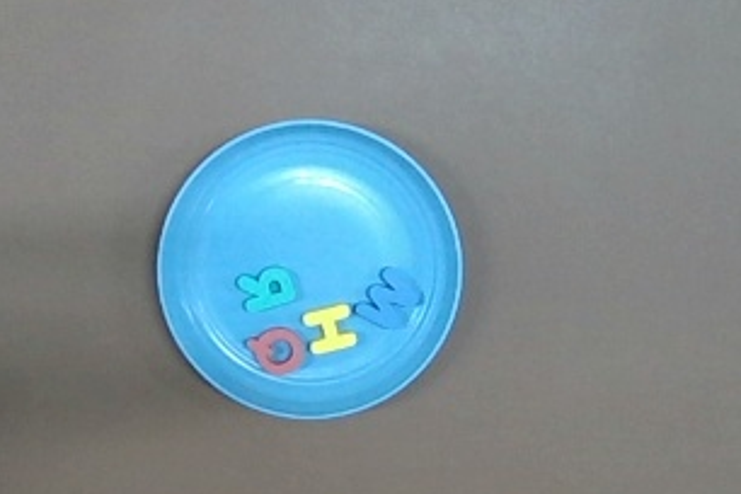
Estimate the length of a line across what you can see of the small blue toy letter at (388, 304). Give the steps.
Real size ~ 3.9 cm
Edges: (376, 323), (409, 276)
Size in the image = sqrt((409 - 376)**2 + (323 - 276)**2) = 57 px
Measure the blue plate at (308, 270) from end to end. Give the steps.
Real size ~ 19.7 cm
Edges: (158, 270), (461, 270)
Size in the image = 461 - 158 = 303 px
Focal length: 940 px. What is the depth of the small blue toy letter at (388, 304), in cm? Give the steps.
Depth = focal length * real size / size in the image = 940 * 3.9 / 57 = 64.3 cm
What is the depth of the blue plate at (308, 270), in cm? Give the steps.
Depth = focal length * real size / size in the image = 940 * 19.7 / 303 = 61.1 cm
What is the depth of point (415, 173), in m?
0.60
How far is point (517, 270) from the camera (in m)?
0.63
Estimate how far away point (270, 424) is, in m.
0.66
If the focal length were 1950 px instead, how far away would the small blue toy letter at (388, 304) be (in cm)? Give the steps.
Depth = focal length * real size / size in the image = 1950 * 3.9 / 57 = 133.4 cm
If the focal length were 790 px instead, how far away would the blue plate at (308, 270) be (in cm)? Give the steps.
Depth = focal length * real size / size in the image = 790 * 19.7 / 303 = 51.4 cm
